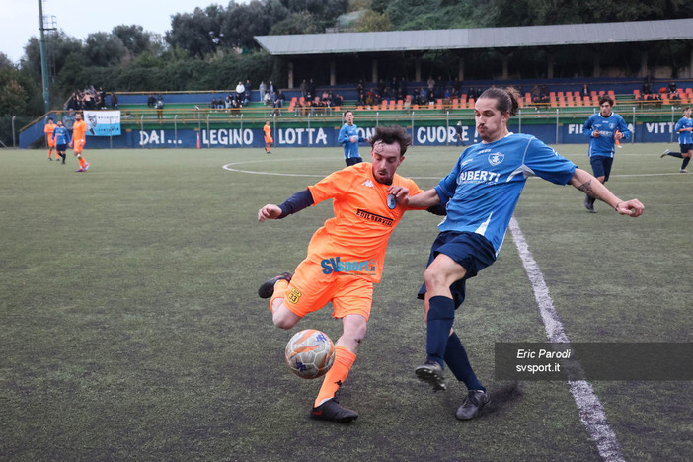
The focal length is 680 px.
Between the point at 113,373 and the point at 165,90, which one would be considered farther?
the point at 165,90

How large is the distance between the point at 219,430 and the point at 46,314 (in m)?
2.82

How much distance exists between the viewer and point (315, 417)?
3686 millimetres

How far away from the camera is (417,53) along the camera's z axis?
176 ft

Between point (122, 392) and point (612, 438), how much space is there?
2.72 m

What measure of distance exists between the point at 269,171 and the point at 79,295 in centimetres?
1484

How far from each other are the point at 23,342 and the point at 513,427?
350 centimetres

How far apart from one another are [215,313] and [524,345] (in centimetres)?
253

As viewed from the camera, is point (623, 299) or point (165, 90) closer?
point (623, 299)

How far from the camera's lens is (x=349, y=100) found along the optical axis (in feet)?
166

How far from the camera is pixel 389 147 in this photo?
4129mm

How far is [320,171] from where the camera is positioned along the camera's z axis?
2002 centimetres

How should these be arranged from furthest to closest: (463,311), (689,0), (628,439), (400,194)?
(689,0) → (463,311) → (400,194) → (628,439)

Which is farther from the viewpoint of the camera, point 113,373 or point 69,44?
point 69,44

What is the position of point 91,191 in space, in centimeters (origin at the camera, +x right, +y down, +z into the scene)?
(-593, -93, 1570)

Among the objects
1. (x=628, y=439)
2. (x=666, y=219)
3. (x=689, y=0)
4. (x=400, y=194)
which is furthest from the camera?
(x=689, y=0)

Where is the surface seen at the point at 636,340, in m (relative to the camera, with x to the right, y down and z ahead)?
(2.07, 0.78, 4.82)

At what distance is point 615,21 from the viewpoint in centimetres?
5934

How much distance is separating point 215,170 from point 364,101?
28123mm

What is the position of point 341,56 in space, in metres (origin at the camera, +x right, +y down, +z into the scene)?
(-0.43, -13.89, 53.84)

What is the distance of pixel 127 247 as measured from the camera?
28.5ft

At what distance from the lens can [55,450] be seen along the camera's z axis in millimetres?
3262

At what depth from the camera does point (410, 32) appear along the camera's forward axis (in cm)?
5159
